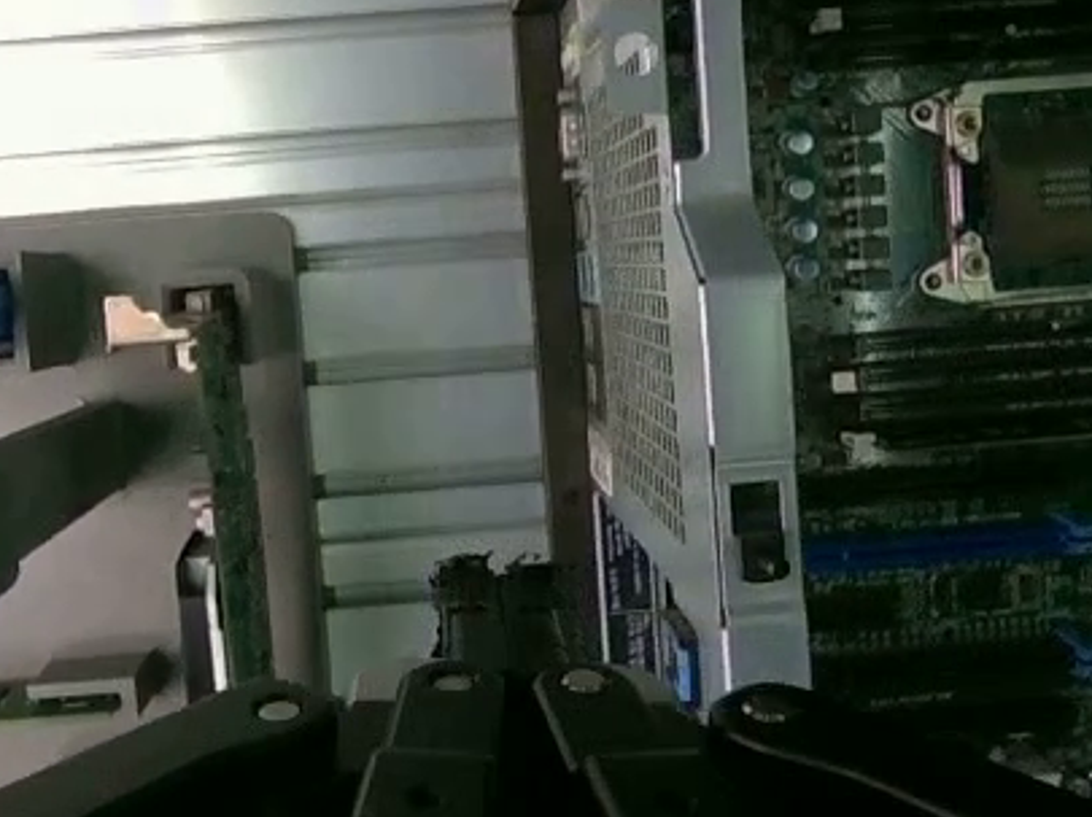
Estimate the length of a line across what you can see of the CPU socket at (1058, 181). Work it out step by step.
Physical span: about 7.3 cm
Edges: (1052, 78), (1065, 296)
Apparent span = sqrt((1065 - 1052)^2 + (296 - 78)^2) = 218 px
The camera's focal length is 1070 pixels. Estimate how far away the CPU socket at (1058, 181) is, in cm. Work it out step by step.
Depth = focal length * physical span / apparent span = 1070 * 7.3 / 218 = 35.8 cm
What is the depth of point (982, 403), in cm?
35.4
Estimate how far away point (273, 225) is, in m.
0.364
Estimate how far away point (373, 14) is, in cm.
36.4
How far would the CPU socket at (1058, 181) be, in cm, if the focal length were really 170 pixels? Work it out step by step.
Depth = focal length * physical span / apparent span = 170 * 7.3 / 218 = 5.7 cm
